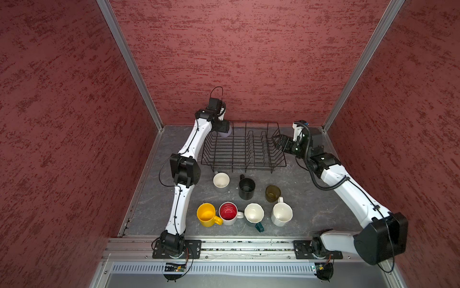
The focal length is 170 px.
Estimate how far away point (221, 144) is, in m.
1.118
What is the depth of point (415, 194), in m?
0.650
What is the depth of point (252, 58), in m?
0.894
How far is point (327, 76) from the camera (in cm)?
98.3
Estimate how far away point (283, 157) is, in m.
0.948
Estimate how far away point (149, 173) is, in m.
1.011
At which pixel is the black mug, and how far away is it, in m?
(246, 186), 0.913 m
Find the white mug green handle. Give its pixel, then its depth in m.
(254, 213), 0.825 m
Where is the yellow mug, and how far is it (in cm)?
(206, 212), 84.0 cm
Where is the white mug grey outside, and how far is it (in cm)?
(220, 179), 90.9 cm
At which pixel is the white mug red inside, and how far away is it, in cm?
(228, 212), 85.6 cm
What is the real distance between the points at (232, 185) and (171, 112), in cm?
65.4
